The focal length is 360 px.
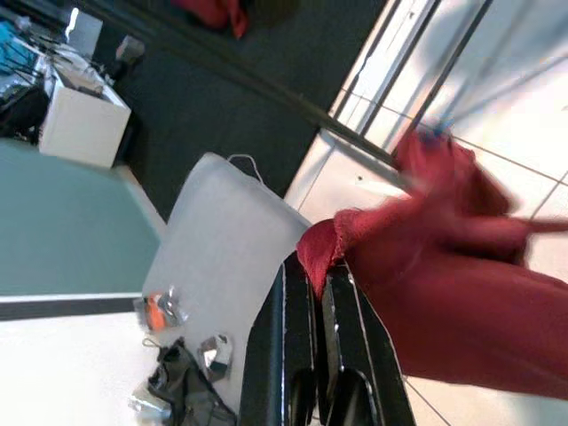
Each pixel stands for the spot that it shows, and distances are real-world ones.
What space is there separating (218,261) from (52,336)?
1.760 ft

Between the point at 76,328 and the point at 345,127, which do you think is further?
the point at 76,328

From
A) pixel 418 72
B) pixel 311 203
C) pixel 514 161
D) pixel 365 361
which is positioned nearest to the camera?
pixel 365 361

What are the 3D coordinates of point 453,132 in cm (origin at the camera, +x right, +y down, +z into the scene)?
(43.8, -20.5, 93.7)

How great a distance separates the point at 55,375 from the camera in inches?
35.67

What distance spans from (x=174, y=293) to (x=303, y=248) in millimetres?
988

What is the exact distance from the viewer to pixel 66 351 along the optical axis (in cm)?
97.2

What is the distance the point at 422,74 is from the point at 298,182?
20.64 inches

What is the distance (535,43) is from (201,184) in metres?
0.90

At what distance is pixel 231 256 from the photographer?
87.8 cm

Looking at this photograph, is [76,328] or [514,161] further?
[76,328]

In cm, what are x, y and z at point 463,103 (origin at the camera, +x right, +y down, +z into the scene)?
(46.4, -28.1, 93.7)

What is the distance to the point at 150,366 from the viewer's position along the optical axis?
3.416ft

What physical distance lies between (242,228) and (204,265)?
166 millimetres

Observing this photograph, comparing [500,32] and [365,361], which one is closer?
[365,361]

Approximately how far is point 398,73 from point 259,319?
977 millimetres

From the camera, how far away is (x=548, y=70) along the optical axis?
2.685 ft

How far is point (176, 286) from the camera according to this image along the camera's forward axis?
1020 millimetres

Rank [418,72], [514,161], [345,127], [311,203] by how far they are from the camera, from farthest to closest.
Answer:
[311,203]
[418,72]
[514,161]
[345,127]

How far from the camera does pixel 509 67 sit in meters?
0.87

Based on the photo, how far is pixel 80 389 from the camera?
0.90 metres

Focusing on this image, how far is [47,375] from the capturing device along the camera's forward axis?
89.7 cm

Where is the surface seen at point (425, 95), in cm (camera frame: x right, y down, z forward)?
(38.7, -32.1, 99.8)
